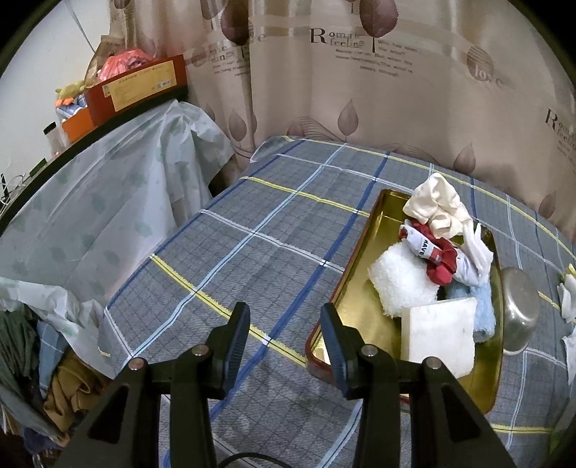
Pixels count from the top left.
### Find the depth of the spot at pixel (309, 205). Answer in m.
0.328

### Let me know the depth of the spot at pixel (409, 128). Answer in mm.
367

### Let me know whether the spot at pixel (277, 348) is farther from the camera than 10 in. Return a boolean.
False

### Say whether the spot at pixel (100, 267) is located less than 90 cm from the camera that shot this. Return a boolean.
True

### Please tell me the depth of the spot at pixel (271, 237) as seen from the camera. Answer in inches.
11.3

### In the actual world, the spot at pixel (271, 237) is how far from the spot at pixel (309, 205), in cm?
8.5

